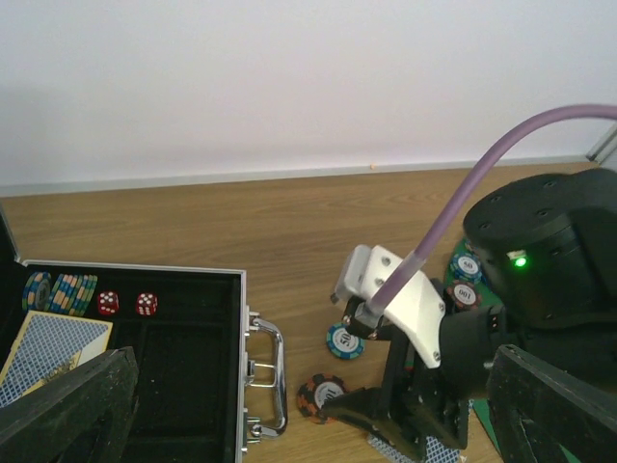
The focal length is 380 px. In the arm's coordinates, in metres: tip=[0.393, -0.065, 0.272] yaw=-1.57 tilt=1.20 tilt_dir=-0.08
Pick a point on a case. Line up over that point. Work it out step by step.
Case: pixel (243, 356)
Where the gripper would land: below the image
Gap right in the image ≈ -0.014 m
Gap up in the image ≈ 0.106 m
Image right, in the arm's axes = (cos(yaw), sin(yaw)) = (cos(-1.57), sin(-1.57)) = (0.001, -1.000)
Image up, in the arm's axes = (-sin(yaw), cos(yaw)) = (1.000, 0.001)
Move = gap right · image right + gap up · image up = -0.014 · (0.001, -1.000) + 0.106 · (1.000, 0.001) = (0.106, 0.014) m
Target = tip + move = (0.393, -0.065) + (0.106, 0.014) = (0.499, -0.051) m
Length of the move = √(0.106² + 0.014²) = 0.107 m
Lined up already (within 0.02 m)? 0.107 ≥ 0.02, so no
